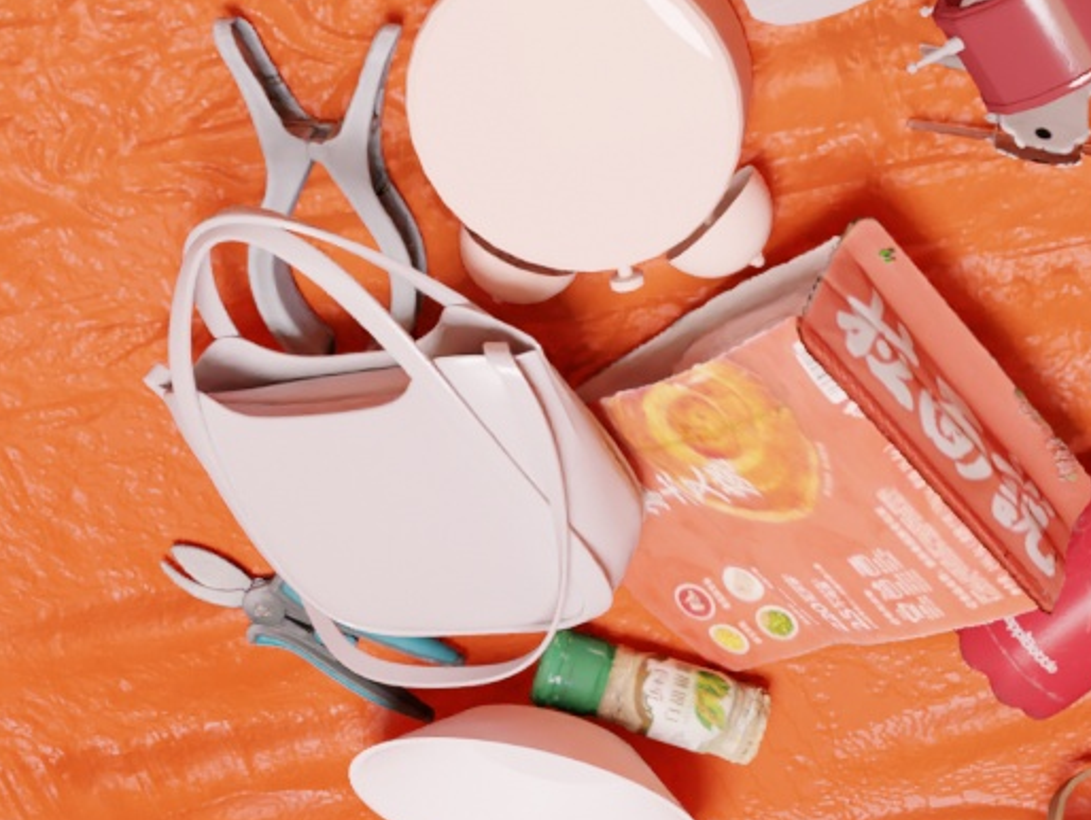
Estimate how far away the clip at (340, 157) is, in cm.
81.2
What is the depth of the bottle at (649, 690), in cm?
92.3
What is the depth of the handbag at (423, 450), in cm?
80.1
